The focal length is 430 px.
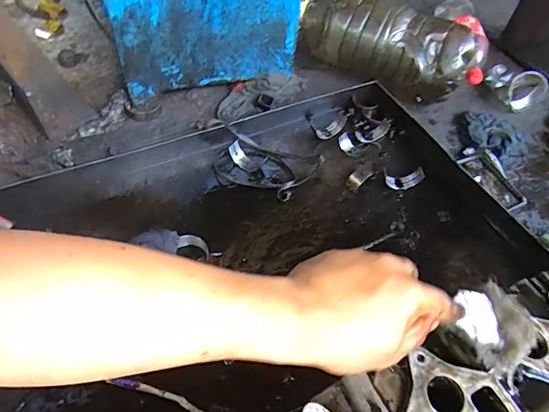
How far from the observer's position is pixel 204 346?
25.4 cm

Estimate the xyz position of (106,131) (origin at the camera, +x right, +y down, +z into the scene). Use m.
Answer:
(-0.331, -0.147, 0.850)

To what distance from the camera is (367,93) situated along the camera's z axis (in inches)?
36.37

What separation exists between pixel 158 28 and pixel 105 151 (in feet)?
0.811

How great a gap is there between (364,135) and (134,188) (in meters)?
0.454

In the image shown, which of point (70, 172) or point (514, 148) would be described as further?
point (514, 148)

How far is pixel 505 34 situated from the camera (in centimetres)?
106.6

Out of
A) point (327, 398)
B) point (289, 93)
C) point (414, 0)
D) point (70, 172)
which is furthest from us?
point (414, 0)

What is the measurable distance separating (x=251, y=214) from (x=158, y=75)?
1.106ft

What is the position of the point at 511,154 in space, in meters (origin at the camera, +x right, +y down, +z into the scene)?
(0.478, -0.104, 0.873)

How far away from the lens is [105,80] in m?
0.951

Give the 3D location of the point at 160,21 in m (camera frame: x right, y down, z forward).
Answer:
(-0.201, -0.327, 0.765)

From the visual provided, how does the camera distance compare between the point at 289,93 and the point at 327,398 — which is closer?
the point at 327,398

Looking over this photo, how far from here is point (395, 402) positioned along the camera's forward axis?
0.348 metres

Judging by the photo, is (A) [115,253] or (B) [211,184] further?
(B) [211,184]

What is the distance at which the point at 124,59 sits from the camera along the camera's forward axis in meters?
0.801

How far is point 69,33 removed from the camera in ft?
3.381

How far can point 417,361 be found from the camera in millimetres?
361

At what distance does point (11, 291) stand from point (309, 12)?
0.928 metres

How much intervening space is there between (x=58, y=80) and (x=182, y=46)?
1.007ft

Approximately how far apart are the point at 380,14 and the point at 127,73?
51.4cm

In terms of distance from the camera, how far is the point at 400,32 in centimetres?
87.5

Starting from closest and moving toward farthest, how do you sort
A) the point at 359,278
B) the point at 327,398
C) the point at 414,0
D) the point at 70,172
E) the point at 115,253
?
the point at 115,253 → the point at 359,278 → the point at 327,398 → the point at 70,172 → the point at 414,0
